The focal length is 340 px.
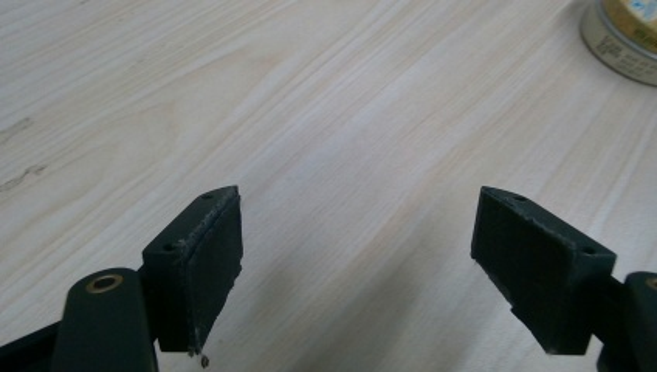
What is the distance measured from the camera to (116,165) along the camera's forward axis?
143 millimetres

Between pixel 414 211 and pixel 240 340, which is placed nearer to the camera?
pixel 240 340

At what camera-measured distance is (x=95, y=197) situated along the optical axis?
13.6 cm

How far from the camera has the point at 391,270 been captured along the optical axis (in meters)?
0.128

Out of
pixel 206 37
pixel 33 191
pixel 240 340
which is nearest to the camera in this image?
pixel 240 340

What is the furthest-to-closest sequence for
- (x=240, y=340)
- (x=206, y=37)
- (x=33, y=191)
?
1. (x=206, y=37)
2. (x=33, y=191)
3. (x=240, y=340)

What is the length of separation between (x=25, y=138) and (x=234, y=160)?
9.3cm

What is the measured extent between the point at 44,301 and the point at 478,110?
194 mm

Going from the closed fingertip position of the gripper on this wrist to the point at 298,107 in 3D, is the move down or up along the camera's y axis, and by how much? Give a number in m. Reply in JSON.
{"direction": "up", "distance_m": 0.044}

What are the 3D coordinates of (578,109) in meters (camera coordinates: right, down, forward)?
(0.121, -0.037, 0.162)

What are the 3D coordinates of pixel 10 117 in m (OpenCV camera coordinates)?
(-0.144, -0.031, 0.151)

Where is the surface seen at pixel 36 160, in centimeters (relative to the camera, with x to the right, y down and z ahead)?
(-12.5, -1.1, 14.3)

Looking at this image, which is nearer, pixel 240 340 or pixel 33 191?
pixel 240 340

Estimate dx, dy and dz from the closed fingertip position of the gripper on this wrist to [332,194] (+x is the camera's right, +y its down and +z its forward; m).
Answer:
(-0.008, -0.004, 0.026)

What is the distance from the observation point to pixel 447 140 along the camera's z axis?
0.500 feet

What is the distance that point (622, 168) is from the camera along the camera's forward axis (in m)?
0.149

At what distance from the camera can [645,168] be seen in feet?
0.490

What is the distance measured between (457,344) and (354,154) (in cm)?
8.4

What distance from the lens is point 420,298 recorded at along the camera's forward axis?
124 millimetres

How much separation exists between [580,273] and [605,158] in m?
0.118

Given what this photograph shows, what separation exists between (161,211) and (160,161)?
0.023 m

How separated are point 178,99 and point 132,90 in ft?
0.077

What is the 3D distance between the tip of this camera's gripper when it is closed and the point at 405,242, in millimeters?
31

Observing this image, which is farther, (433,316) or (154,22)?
(154,22)

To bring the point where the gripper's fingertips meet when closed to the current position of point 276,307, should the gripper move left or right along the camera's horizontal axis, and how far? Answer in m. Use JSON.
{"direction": "left", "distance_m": 0.028}

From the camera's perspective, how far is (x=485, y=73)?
0.558 feet

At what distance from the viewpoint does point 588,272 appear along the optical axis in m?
0.065
